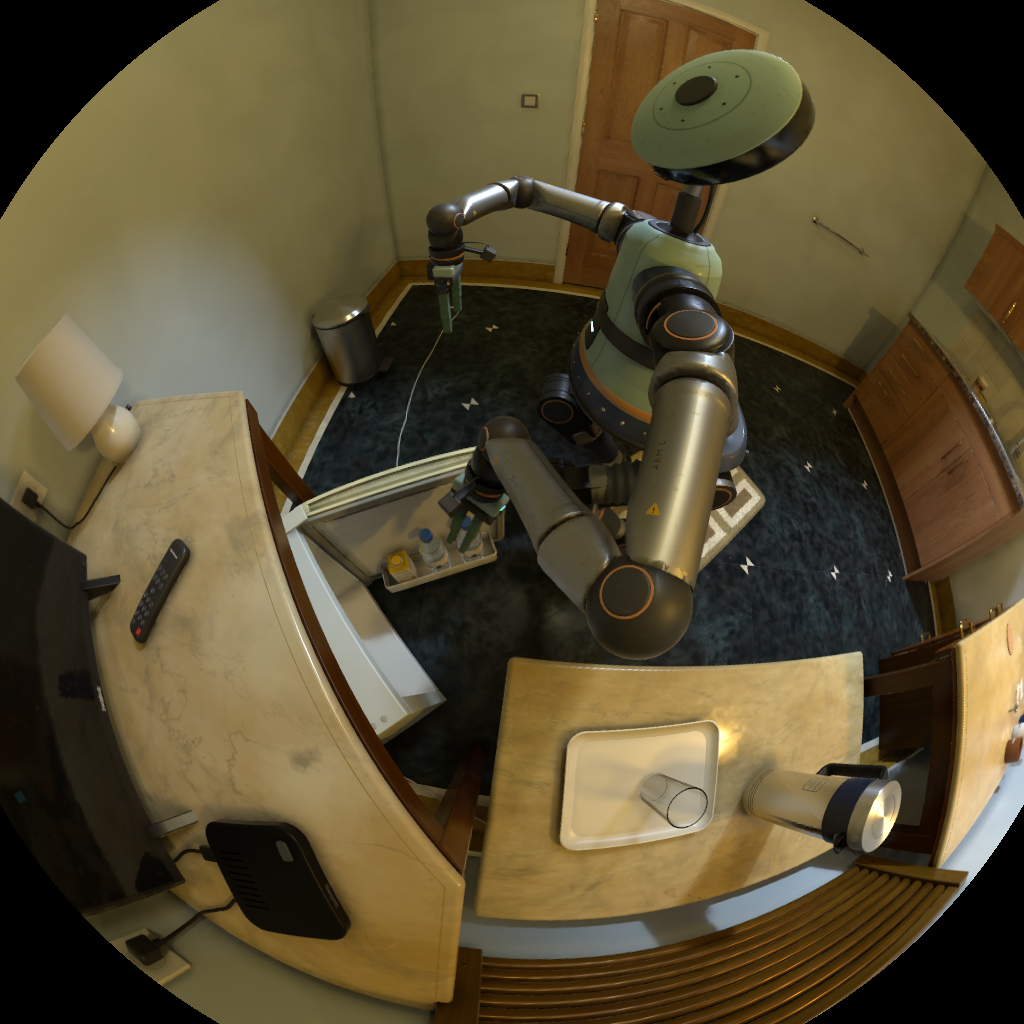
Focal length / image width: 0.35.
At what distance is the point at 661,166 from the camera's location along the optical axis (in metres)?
0.27

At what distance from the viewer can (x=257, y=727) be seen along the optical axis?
10.76 inches

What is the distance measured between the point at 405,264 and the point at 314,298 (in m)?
0.98

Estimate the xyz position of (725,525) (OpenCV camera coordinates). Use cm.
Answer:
(82.3, 5.2, 120.0)

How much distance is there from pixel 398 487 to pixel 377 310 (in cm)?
168.1

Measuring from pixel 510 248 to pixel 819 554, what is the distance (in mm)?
2357

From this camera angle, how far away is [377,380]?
148.4 centimetres

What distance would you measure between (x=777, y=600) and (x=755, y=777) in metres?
0.90

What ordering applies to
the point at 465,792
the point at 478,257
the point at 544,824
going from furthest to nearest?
the point at 478,257
the point at 465,792
the point at 544,824

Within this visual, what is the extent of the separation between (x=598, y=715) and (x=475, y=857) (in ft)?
2.03

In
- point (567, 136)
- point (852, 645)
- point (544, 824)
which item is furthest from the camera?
point (567, 136)

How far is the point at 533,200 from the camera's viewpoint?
0.59 metres

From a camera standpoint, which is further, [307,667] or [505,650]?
[505,650]

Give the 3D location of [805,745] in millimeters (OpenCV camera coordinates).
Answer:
(578, 460, 419)

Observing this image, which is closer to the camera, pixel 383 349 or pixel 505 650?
pixel 505 650

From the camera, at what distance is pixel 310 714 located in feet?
0.95

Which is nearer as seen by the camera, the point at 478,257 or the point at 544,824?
the point at 544,824

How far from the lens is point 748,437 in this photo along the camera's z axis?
4.675 feet

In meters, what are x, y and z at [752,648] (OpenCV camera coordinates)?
(0.849, 0.482, 0.991)

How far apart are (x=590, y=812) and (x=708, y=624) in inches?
33.16

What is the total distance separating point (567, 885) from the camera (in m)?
0.33

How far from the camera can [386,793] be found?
0.858 ft

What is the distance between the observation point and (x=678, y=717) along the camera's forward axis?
0.47 meters
